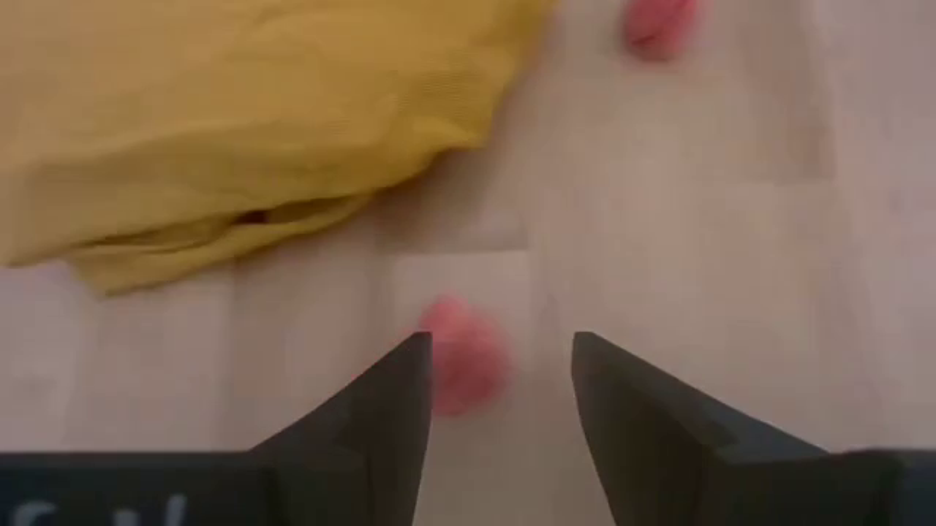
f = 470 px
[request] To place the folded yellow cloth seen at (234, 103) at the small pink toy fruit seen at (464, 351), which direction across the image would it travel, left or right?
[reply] right
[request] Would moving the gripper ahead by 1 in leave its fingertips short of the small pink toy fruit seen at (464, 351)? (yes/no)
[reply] no
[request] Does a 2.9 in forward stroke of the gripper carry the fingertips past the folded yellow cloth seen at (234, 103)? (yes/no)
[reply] yes
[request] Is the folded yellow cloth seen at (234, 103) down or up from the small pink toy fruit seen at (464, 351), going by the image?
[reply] up
